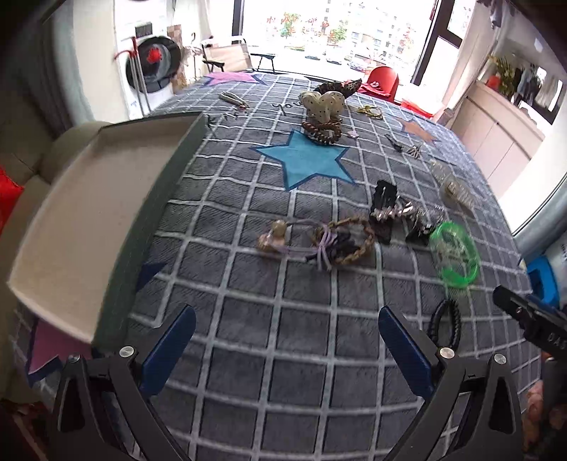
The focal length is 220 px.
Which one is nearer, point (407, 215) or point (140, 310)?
point (140, 310)

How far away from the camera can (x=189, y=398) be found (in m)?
0.11

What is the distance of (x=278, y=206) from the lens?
0.679 ft

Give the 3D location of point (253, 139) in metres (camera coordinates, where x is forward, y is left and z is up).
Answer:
(0.270, 0.044, 0.139)

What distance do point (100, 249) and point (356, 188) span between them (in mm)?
282

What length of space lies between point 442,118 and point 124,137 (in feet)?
7.44

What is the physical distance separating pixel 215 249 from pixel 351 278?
0.12 metres

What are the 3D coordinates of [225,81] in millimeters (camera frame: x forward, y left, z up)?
(421, 150, 400)

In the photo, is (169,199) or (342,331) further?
(169,199)

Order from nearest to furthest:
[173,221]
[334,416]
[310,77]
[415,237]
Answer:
[334,416] < [173,221] < [415,237] < [310,77]

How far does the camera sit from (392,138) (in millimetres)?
330

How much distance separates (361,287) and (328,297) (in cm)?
3.2

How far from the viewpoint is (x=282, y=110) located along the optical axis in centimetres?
33.3

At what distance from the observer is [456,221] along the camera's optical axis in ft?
0.78

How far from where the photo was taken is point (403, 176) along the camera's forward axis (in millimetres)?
269

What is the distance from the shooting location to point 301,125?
308mm

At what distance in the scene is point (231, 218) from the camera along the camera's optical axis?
0.642 ft

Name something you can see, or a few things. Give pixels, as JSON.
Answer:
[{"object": "open grey tray", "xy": [88, 220]}, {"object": "braided ring", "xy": [349, 241]}]
